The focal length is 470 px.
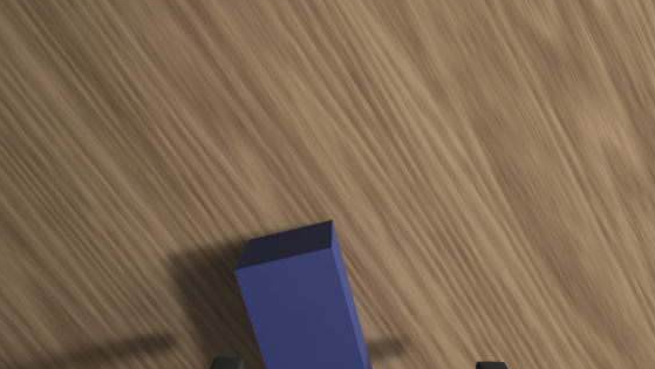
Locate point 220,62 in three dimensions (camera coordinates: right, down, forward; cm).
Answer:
(-3.9, -4.5, 17.4)

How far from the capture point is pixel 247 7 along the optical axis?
16.9cm

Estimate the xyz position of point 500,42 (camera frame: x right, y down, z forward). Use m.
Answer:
(0.063, -0.052, 0.170)

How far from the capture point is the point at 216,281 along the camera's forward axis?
0.644 feet

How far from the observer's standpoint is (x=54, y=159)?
0.184 metres

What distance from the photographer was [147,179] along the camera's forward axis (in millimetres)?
186

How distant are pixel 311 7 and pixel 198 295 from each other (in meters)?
0.124

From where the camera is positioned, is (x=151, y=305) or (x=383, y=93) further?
(x=151, y=305)

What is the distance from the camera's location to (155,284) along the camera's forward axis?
0.197 meters

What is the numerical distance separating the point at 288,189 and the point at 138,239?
0.065 m

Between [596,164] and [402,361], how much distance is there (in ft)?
0.372

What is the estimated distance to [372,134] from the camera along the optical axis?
0.179 meters

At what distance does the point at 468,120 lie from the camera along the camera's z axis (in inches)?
6.98

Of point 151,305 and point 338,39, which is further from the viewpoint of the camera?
point 151,305

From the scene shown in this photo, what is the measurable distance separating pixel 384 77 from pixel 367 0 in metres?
0.028

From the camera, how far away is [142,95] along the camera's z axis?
0.177 m

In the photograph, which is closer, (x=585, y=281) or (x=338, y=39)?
(x=338, y=39)

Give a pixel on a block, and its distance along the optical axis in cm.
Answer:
[305,311], 16.7 cm
